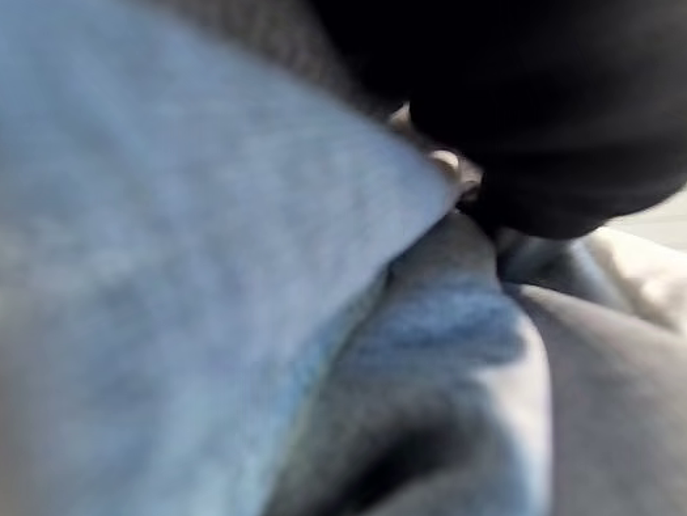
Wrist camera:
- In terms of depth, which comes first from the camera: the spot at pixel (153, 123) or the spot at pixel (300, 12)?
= spot at pixel (153, 123)
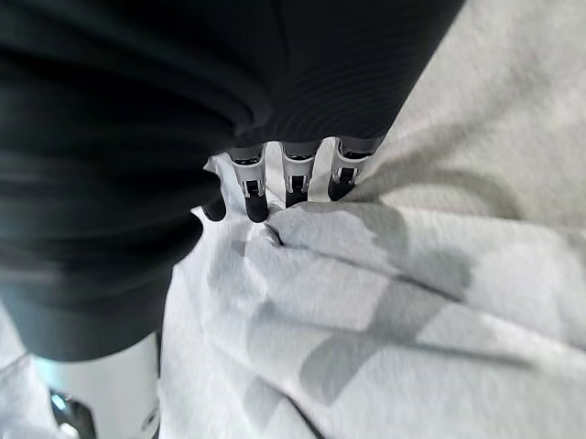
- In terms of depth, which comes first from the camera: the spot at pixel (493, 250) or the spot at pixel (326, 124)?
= spot at pixel (326, 124)
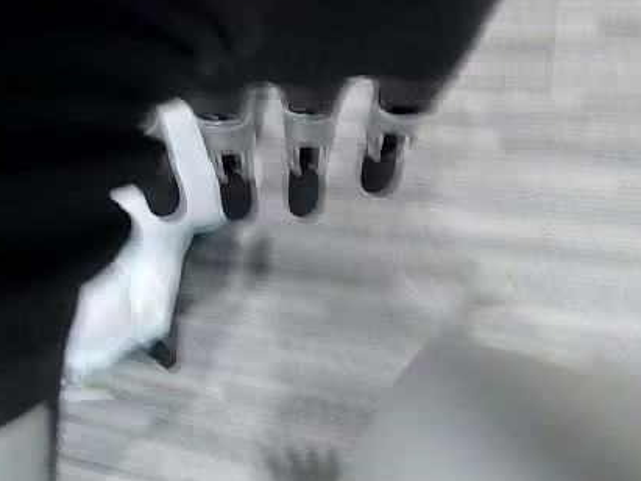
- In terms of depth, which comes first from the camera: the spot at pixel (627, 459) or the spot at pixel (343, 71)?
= spot at pixel (343, 71)
